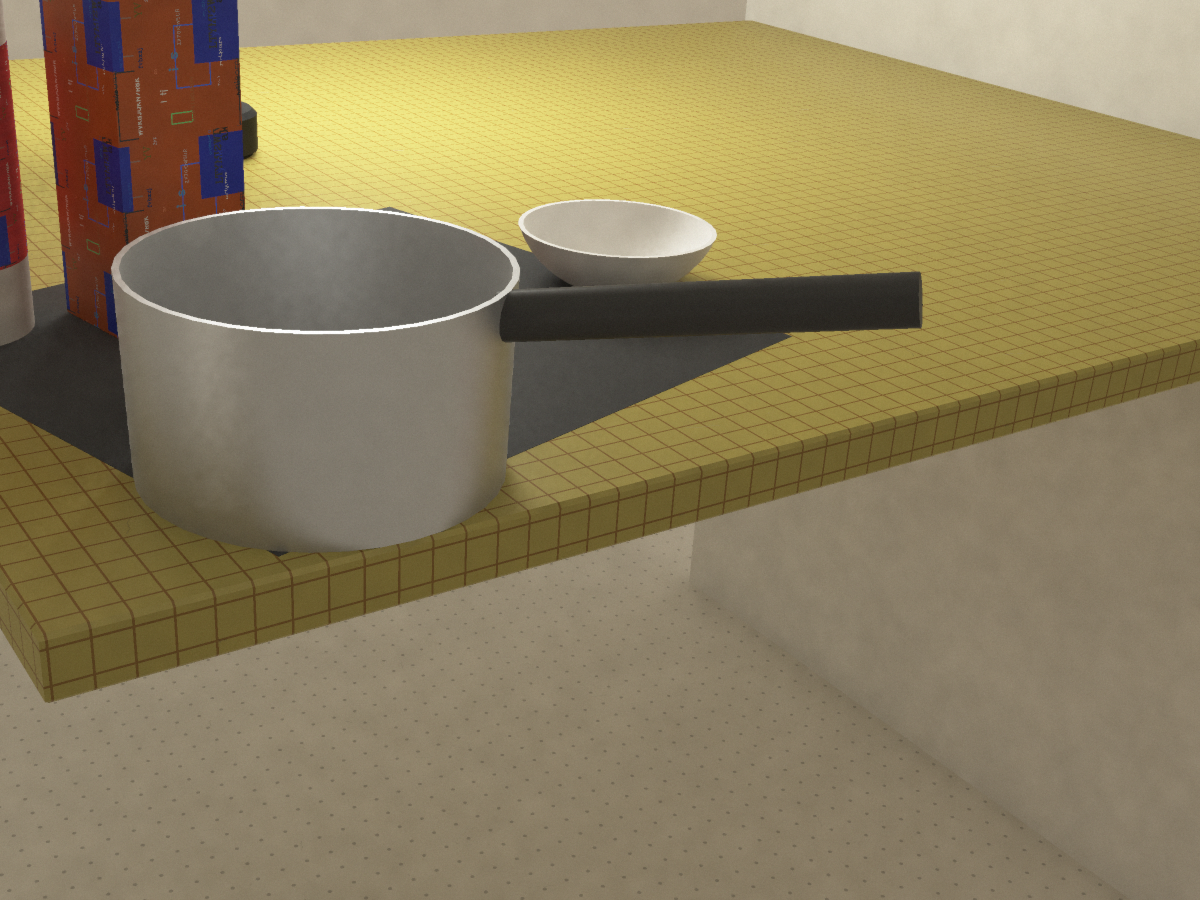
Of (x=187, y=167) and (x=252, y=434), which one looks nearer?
(x=252, y=434)

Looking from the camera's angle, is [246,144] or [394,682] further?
[394,682]

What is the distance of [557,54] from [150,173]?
3.018ft

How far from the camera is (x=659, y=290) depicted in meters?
0.607

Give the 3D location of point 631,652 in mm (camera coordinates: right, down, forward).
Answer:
(43, 279, 2086)

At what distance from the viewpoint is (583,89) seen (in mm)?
1468

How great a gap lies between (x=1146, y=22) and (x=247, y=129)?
869mm

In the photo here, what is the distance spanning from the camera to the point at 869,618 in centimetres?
195.5

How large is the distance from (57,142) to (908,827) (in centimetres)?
132.4

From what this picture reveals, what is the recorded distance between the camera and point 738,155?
49.78 inches

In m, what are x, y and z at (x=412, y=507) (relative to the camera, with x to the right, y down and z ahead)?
(-0.076, 0.023, 0.618)

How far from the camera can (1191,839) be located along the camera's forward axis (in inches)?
63.10

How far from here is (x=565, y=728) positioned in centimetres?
191.5

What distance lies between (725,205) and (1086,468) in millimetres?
688

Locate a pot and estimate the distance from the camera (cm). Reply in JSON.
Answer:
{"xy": [379, 395], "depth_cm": 58.8}

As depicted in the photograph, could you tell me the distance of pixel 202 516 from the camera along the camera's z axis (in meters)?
0.613

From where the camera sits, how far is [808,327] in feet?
1.947

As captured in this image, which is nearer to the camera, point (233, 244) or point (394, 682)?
point (233, 244)
